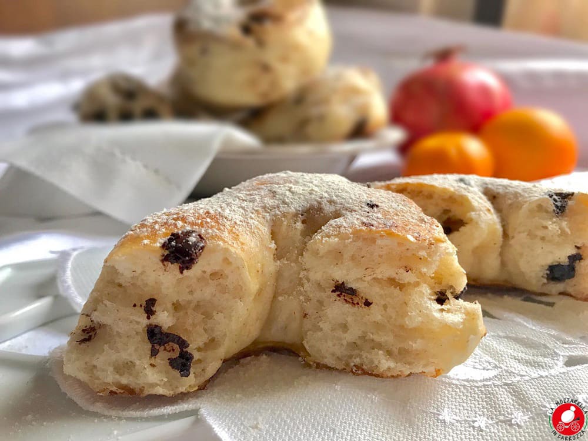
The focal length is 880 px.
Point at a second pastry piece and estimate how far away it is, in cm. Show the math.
Position in the image: (325, 110)
Opposite edges: (250, 130), (383, 94)
Span in pixels = √((383 − 250)² + (130 − 94)²) = 138 px
True span ≈ 9.2 cm
Depth = focal length × true span / span in pixels = 880 × 9.2 / 138 = 58.7 cm
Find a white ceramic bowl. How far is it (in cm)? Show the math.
Position in the image: (289, 160)
Opposite edges: (194, 189), (404, 137)
Span in pixels = √((404 − 194)² + (189 − 137)²) = 216 px
True span ≈ 11.7 cm
Depth = focal length × true span / span in pixels = 880 × 11.7 / 216 = 47.7 cm
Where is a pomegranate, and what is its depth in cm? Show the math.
Position in the image: (447, 97)
Opposite edges: (390, 112), (504, 83)
Span in pixels = √((504 − 390)² + (112 − 83)²) = 118 px
True span ≈ 9.0 cm
Depth = focal length × true span / span in pixels = 880 × 9.0 / 118 = 67.1 cm
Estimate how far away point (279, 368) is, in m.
0.343
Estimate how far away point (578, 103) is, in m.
0.696
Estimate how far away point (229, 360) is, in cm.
34.6
